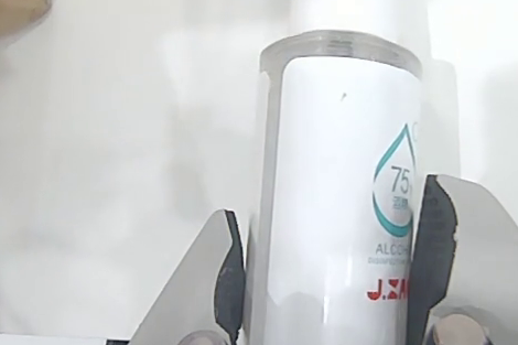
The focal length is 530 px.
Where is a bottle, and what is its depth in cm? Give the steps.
Location: (333, 233)
Opposite edges: (263, 163), (417, 173)
Apparent size = sqrt((417 - 263)**2 + (173 - 163)**2) = 154 px
Real size ~ 3.3 cm
Distance = focal length * real size / apparent size = 530 * 3.3 / 154 = 11.4 cm
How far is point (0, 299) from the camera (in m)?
0.21
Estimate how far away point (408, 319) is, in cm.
11.0
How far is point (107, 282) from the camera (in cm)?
19.1
